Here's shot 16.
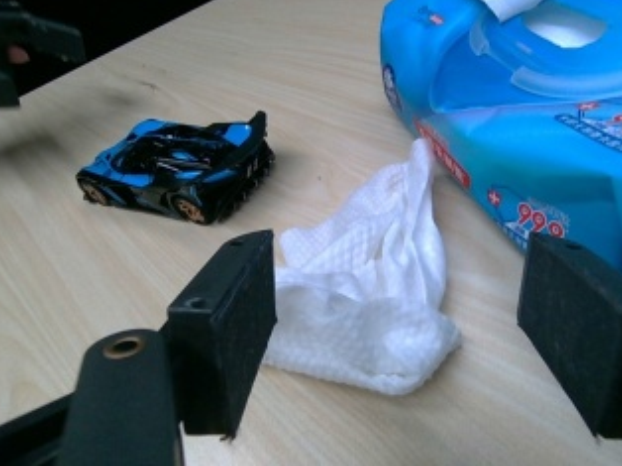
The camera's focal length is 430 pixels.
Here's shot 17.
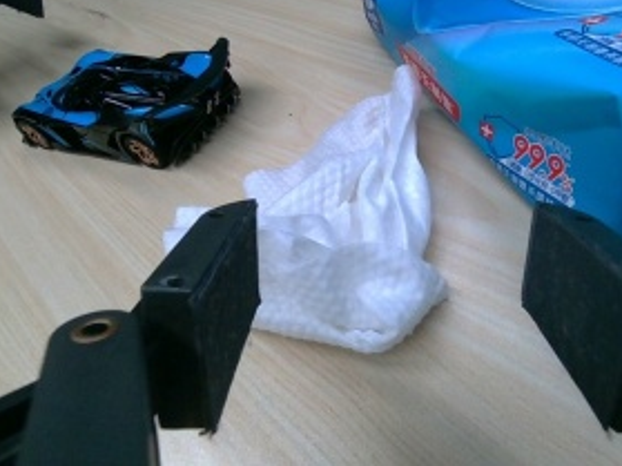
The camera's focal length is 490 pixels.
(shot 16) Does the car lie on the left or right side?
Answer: left
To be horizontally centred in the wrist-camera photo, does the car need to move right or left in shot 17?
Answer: right
